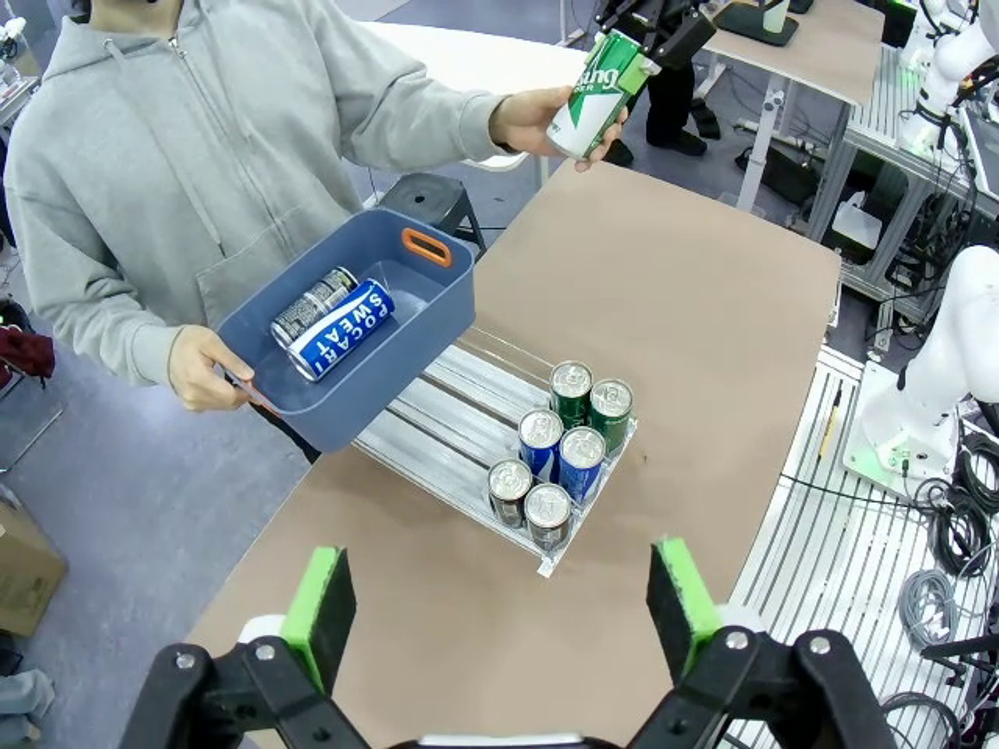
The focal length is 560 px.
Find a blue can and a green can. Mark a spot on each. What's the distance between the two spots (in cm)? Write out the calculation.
Blue can: pixel (337, 334), depth ~ 62.9 cm
Green can: pixel (612, 398), depth ~ 65.2 cm
Offset in the image plane ~ 32.8 cm
Depth offset = 65.2 - 62.9 = 2.3 cm
Distance = sqrt(offset in the image plane**2 + depth offset**2) = sqrt(32.8**2 + 2.3**2) = 32.9 cm
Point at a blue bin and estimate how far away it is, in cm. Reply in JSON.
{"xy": [425, 266], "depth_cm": 71.0}
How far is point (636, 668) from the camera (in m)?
0.61
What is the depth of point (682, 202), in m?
1.03
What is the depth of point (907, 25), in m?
1.59
